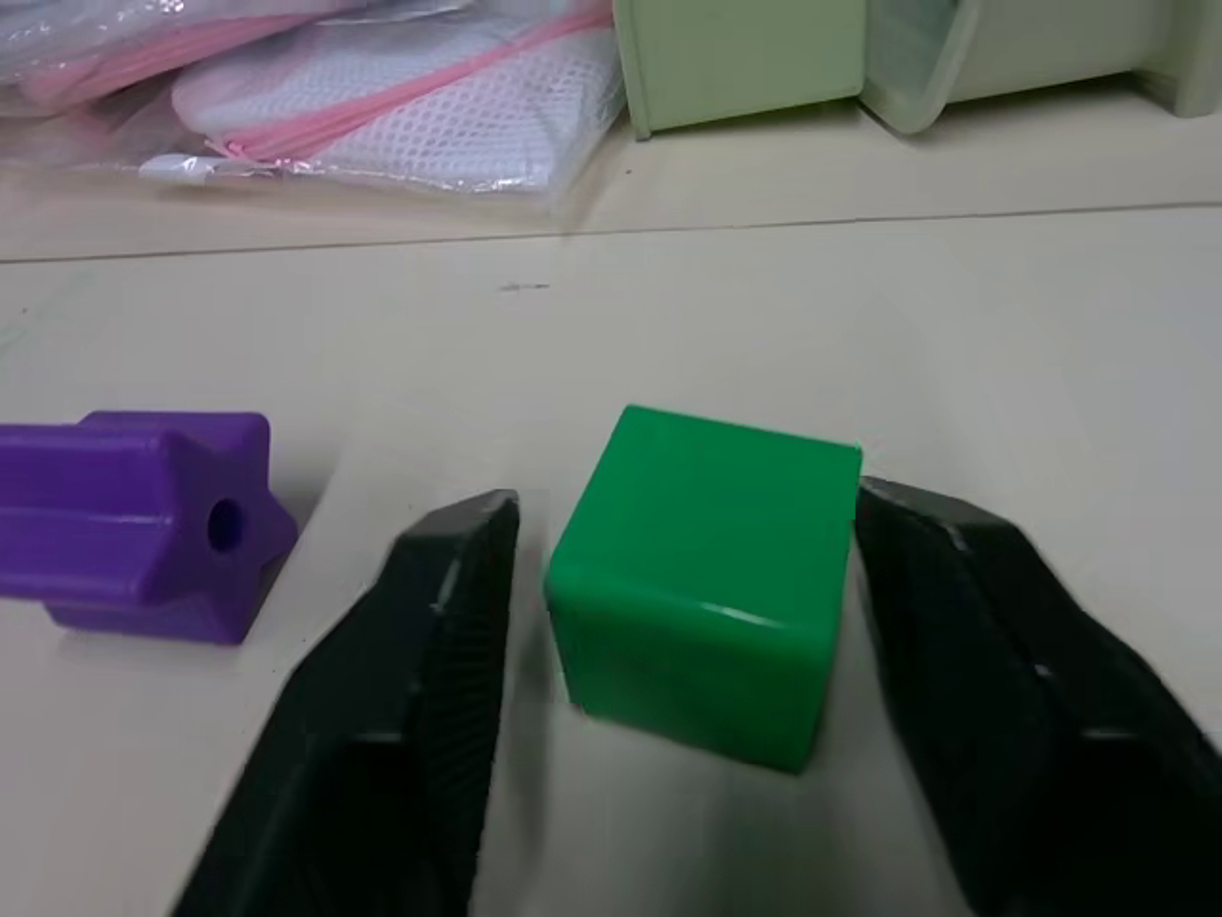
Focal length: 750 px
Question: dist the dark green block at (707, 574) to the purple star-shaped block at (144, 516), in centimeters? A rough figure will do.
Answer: 7cm

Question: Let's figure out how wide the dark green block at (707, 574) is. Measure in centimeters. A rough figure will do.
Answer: 3cm

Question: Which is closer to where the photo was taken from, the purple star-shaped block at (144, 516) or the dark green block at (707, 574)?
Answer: the dark green block

